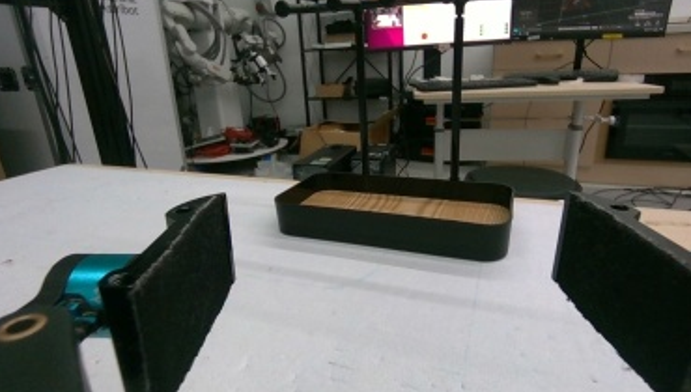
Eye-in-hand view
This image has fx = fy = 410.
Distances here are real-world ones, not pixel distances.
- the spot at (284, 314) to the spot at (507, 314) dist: 13 cm
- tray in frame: 1
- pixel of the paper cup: not found
